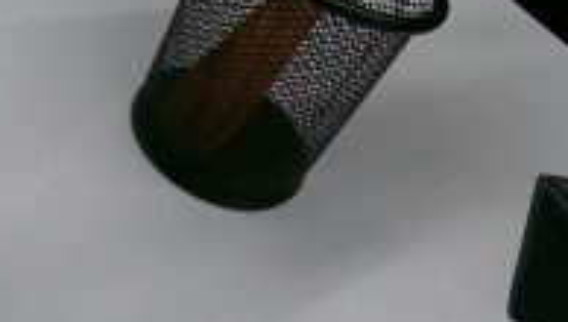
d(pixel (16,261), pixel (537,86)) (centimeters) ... 40.8
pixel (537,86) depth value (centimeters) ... 49.5
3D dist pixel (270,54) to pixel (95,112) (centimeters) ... 8.8
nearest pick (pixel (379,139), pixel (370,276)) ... pixel (370,276)
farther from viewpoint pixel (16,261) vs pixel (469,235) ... pixel (469,235)
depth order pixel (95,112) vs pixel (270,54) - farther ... pixel (95,112)
